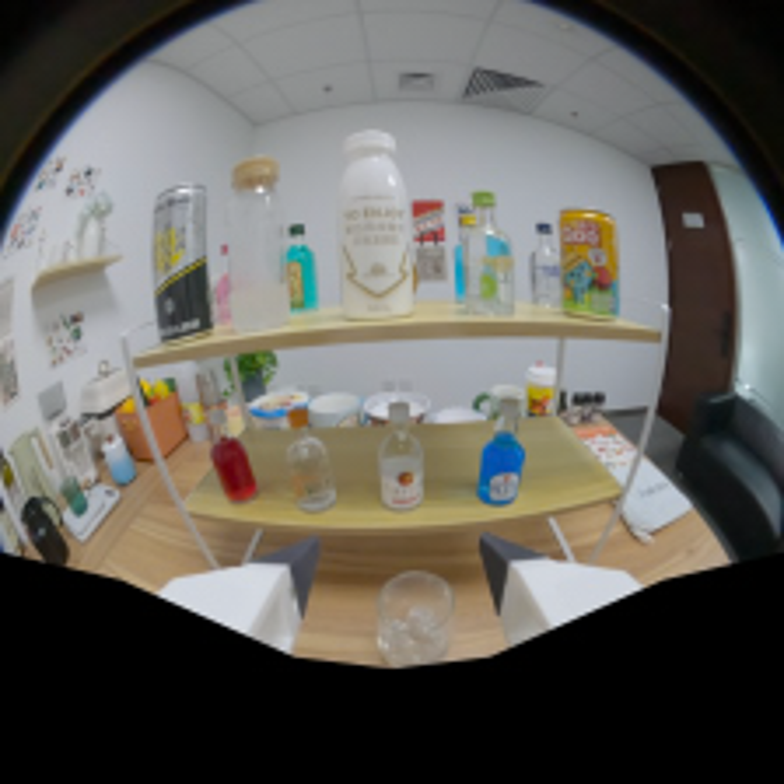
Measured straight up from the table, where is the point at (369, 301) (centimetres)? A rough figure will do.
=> 34
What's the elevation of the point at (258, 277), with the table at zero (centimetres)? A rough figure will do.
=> 37
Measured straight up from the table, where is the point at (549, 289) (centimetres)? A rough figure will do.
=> 35
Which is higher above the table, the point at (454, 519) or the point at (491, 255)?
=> point at (491, 255)
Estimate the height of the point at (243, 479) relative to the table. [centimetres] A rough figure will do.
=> 19
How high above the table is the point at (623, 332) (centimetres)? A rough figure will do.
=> 33
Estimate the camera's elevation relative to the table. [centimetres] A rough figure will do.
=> 36
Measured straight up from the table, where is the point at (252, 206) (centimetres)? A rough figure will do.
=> 43
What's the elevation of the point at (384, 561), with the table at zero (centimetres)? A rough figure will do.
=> 0
